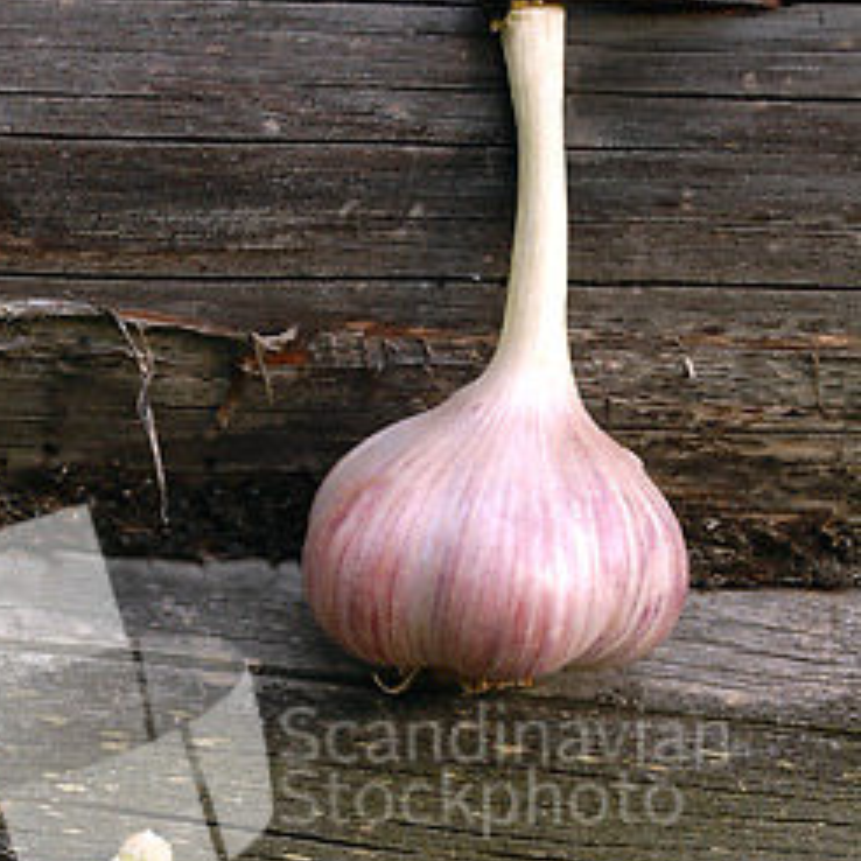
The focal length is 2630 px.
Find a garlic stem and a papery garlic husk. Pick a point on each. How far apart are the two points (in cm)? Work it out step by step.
Garlic stem: at (537, 201), depth: about 38.7 cm
Papery garlic husk: at (502, 474), depth: about 37.3 cm
Offset in the image plane: about 4.2 cm
Depth offset = 38.7 - 37.3 = 1.4 cm
Distance = sqrt(offset in the image plane^2 + depth offset^2) = sqrt(4.2^2 + 1.4^2) = 4.4 cm
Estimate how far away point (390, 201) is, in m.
0.40
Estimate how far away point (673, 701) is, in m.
0.41
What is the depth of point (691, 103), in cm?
39.9
